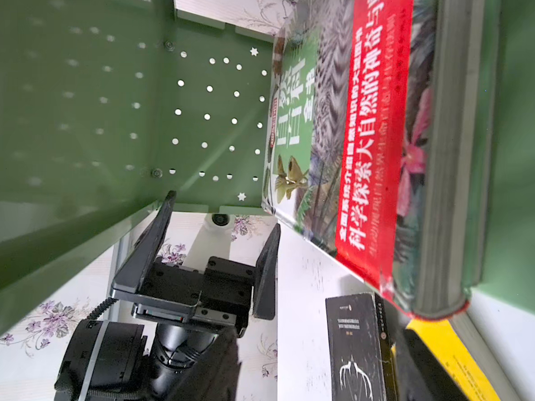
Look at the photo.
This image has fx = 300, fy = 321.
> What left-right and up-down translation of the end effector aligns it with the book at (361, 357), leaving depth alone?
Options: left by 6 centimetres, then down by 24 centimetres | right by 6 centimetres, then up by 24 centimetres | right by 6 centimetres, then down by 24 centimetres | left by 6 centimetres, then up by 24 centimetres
right by 6 centimetres, then down by 24 centimetres
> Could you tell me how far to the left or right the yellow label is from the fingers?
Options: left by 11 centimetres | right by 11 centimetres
right by 11 centimetres
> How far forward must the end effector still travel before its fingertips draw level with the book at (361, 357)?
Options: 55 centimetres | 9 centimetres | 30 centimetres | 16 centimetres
16 centimetres
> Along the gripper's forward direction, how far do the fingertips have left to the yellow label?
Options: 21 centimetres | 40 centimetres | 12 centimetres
12 centimetres
